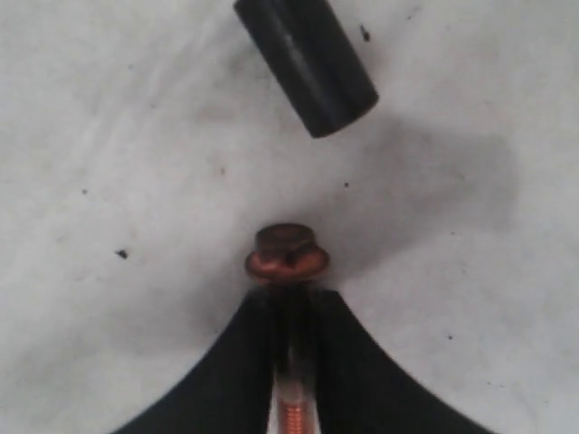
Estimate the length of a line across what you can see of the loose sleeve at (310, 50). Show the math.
True size ~ 1.8 cm
Edge pixels: (274, 73), (343, 31)
Size in pixels = sqrt((343 - 274)**2 + (73 - 31)**2) = 81 px
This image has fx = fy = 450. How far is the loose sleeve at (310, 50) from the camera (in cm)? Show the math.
Distance = focal length * true size / size in pixels = 450 * 1.8 / 81 = 10.0 cm
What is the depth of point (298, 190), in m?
0.122
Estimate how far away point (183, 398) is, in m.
0.070
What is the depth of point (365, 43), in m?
0.116
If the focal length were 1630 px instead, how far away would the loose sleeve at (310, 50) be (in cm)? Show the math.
Distance = focal length * true size / size in pixels = 1630 * 1.8 / 81 = 36.2 cm
